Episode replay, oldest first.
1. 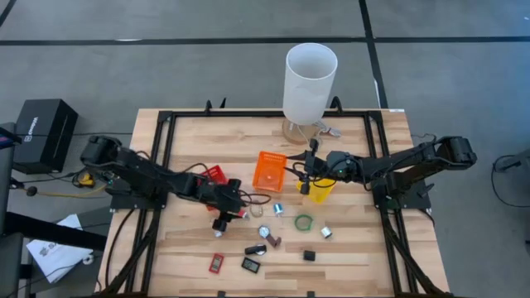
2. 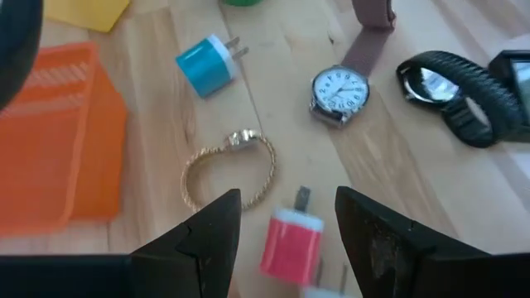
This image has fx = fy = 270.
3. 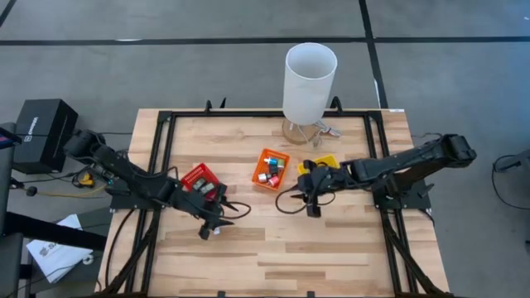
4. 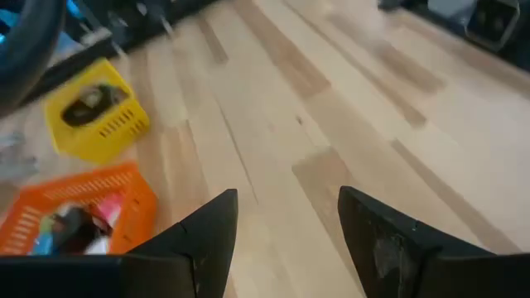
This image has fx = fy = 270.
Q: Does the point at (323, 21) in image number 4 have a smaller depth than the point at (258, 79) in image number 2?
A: Nope.
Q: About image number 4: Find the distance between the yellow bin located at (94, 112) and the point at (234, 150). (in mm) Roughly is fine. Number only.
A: 230
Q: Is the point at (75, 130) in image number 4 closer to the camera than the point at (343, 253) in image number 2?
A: Nope.
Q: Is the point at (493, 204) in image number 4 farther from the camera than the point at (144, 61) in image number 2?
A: Nope.
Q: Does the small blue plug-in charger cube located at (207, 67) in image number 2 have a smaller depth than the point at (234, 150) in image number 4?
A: Yep.
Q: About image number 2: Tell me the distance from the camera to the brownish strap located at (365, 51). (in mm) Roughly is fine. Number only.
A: 203
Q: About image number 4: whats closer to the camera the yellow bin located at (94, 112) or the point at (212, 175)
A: point at (212, 175)
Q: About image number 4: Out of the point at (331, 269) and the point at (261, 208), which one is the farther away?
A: point at (261, 208)
